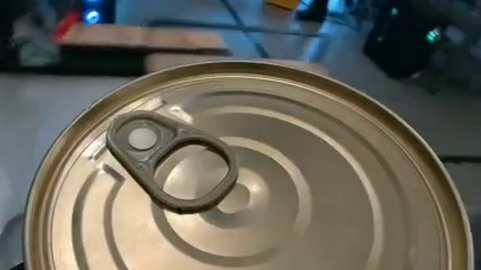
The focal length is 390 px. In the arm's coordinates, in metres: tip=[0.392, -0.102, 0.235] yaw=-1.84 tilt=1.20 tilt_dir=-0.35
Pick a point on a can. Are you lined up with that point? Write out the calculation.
Can: pixel (250, 264)
Spot straight below the gripper: (242, 255)
Offset right in the image ~ -0.005 m (measured in the arm's xy plane; from this camera angle, the point appears right of the landing spot)
Offset up in the image ~ -0.019 m
Image right, in the arm's axes = (cos(yaw), sin(yaw)) = (cos(-1.84), sin(-1.84)) = (-0.266, -0.964)
Image up, in the arm's axes = (-sin(yaw), cos(yaw)) = (0.964, -0.266)
Move = offset right * image right + offset up * image up = -0.005 * (-0.266, -0.964) + (-0.019) * (0.964, -0.266) = (-0.017, 0.010) m
Goal = tip + move = (0.392, -0.102) + (-0.017, 0.010) = (0.375, -0.092) m
Distance to move = sqrt((-0.017)**2 + 0.010**2) = 0.01972 m
Lined up (within 0.02 m)? 0.01972 < 0.02, so yes
